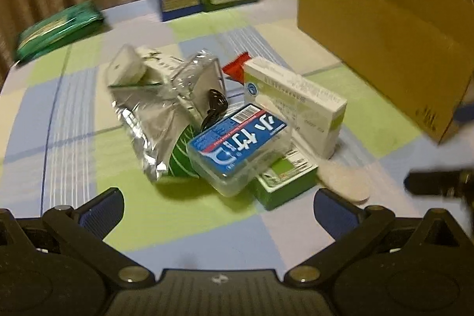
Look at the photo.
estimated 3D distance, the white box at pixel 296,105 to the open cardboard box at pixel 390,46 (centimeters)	16.0
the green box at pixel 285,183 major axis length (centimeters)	5.7
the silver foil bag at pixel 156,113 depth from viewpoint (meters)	0.302
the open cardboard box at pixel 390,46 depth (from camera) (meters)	0.307
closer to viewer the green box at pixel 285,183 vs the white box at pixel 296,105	green box
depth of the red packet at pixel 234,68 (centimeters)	38.6
